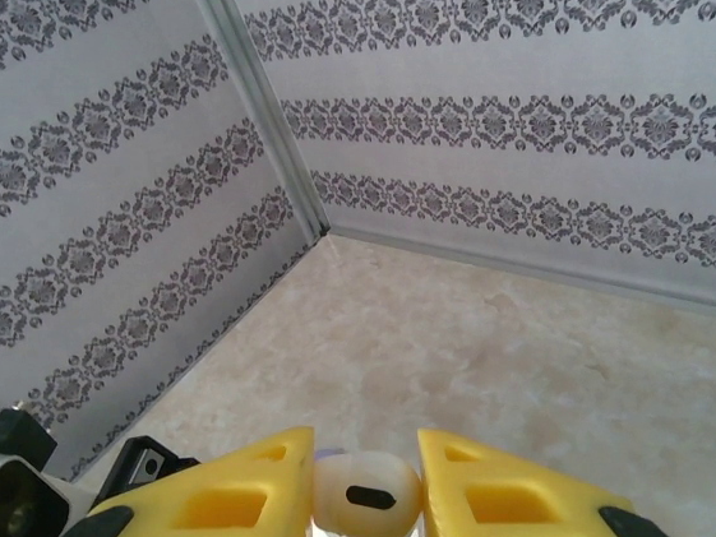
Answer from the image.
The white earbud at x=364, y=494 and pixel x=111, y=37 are 72.2 cm apart.
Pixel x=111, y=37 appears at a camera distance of 64.1 cm.
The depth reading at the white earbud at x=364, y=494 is 8.7 cm.
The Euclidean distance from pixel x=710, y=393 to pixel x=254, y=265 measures 68.1 cm.
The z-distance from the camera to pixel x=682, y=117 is 46.8 cm.
